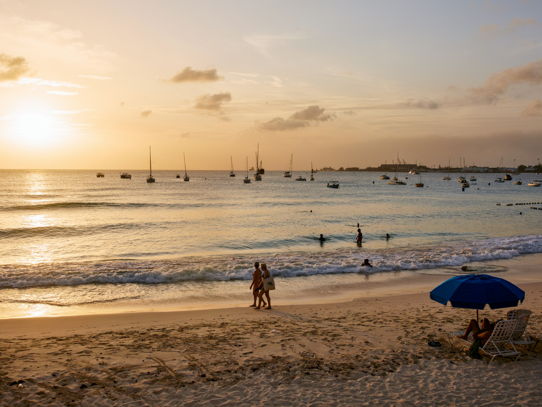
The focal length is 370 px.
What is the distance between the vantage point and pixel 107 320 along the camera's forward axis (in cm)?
1185

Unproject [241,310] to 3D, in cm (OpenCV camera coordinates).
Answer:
(-106, 379, 1303)

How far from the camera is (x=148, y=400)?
6.72 meters

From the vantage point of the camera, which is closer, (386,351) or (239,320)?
(386,351)

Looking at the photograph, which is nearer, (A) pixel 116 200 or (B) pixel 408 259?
(B) pixel 408 259

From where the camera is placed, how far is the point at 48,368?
7.82 m

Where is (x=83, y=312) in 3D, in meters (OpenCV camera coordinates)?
(-6.75, 3.93, 13.24)

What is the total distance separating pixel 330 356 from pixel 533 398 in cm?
385

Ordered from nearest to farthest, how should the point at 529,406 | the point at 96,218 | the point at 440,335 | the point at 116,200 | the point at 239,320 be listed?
the point at 529,406
the point at 440,335
the point at 239,320
the point at 96,218
the point at 116,200

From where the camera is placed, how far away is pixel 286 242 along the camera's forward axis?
28983 mm

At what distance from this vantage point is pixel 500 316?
11635 millimetres

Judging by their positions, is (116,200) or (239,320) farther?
(116,200)

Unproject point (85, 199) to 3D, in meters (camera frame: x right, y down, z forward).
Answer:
(-32.29, -0.60, 63.95)

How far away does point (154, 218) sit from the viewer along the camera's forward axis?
41292 mm

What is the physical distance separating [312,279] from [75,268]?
12688mm

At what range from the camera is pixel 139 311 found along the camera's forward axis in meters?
13.4

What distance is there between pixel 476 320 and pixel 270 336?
5.18 meters

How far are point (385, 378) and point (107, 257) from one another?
20.2 meters

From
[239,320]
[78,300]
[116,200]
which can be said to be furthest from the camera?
[116,200]

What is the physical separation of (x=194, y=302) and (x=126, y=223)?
25.3 metres

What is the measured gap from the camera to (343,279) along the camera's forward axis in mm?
18587

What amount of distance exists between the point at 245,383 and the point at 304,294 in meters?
8.71

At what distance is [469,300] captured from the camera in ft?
26.7
